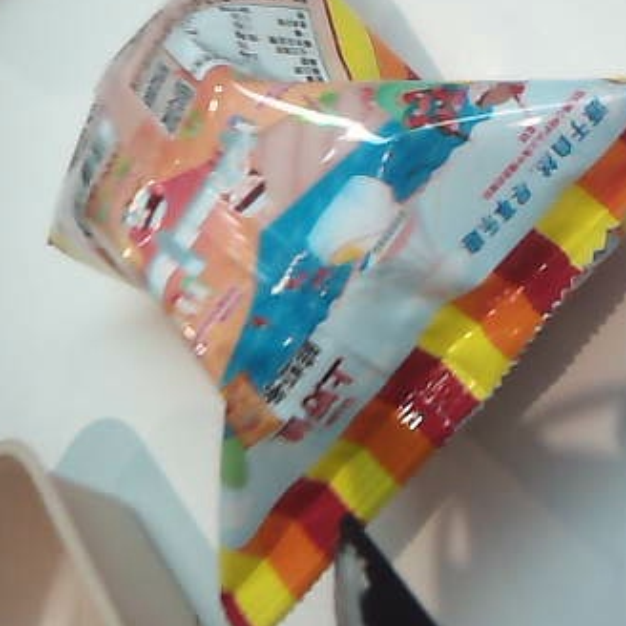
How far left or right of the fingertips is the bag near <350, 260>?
right by 3 cm
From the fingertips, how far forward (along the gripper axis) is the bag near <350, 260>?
7 cm
